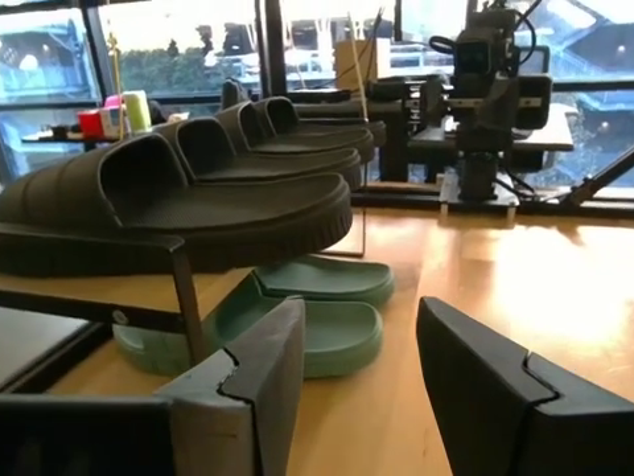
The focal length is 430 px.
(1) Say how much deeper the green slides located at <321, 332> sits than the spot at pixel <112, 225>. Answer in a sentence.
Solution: It's 16.3 cm deeper.
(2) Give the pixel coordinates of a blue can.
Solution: The camera can't see the blue can from here.
